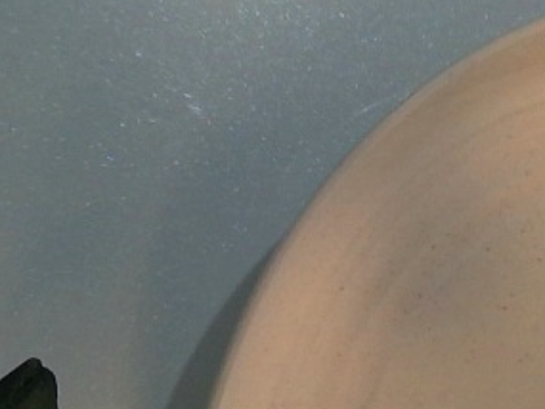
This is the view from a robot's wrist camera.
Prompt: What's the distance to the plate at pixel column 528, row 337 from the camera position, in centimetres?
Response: 16 centimetres

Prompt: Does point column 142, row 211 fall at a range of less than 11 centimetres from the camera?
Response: no

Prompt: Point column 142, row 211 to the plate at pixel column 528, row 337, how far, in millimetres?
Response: 86 millimetres

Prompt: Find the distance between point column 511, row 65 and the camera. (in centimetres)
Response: 15 centimetres

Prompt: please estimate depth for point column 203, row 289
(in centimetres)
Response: 16 centimetres

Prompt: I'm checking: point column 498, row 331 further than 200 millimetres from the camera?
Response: no

